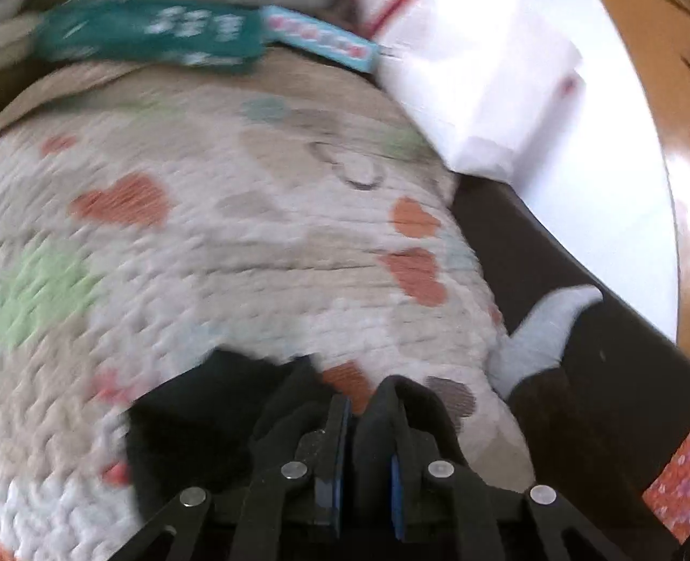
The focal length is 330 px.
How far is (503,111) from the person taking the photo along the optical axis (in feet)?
1.439

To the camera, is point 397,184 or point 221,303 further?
point 397,184

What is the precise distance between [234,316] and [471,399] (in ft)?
0.873

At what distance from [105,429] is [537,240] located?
1.917 ft

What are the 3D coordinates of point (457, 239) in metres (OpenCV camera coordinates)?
(0.175, -0.067, 0.497)

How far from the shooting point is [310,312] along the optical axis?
0.295m

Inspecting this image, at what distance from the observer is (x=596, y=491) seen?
262 mm

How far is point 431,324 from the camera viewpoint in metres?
0.363

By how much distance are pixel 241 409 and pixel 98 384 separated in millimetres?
100

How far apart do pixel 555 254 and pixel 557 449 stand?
0.978 ft

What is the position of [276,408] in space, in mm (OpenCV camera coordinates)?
(-44, 79, 195)

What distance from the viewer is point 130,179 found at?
0.828 ft

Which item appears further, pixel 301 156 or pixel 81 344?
pixel 301 156

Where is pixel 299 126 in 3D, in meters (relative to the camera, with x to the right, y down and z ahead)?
(-0.070, -0.231, 0.456)

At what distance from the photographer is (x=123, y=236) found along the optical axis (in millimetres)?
223

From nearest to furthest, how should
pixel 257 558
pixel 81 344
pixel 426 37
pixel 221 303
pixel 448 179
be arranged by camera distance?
pixel 257 558
pixel 81 344
pixel 221 303
pixel 426 37
pixel 448 179

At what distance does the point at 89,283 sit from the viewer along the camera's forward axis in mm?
191

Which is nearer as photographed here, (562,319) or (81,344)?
(81,344)

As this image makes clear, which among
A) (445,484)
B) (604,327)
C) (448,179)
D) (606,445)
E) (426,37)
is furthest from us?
(448,179)

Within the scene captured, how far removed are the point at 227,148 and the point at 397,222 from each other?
9.22 inches

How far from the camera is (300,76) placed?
1.431 ft

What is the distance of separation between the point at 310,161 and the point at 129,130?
231 mm

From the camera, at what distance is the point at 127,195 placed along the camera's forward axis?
242 millimetres
